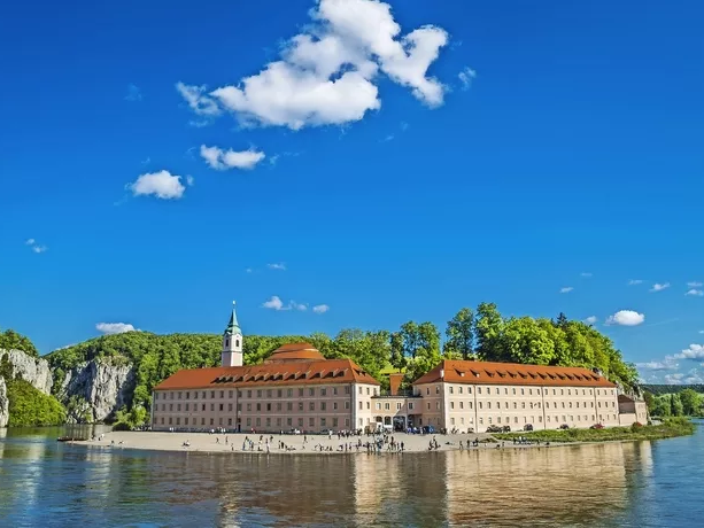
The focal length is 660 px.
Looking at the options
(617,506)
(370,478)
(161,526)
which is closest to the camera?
(161,526)

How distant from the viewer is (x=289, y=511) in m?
35.5

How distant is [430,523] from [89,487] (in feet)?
83.4

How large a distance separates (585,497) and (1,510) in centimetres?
3397

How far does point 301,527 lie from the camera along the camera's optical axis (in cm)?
3123

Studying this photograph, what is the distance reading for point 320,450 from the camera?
70.8 metres

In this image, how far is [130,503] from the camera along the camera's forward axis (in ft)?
126

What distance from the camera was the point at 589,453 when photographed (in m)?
70.8

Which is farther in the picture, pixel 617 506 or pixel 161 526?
pixel 617 506

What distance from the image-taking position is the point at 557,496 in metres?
40.9

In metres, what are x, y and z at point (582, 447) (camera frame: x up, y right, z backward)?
(-22.24, 27.92, -79.98)

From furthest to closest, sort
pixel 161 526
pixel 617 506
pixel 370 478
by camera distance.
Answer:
pixel 370 478
pixel 617 506
pixel 161 526

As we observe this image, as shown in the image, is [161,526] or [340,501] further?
[340,501]

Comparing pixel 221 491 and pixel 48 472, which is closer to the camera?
pixel 221 491

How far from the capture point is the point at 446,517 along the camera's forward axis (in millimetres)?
34071

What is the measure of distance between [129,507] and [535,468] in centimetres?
3363

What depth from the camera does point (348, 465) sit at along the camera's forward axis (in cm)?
5767

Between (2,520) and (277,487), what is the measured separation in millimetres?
17024

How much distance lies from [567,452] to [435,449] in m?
14.4

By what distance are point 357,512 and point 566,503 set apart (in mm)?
12749

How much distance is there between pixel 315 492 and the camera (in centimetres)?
4176

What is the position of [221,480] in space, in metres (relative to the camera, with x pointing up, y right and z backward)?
(-15.91, -9.60, -48.32)

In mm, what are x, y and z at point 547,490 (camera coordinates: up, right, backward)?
(-14870, 12760, -43198)
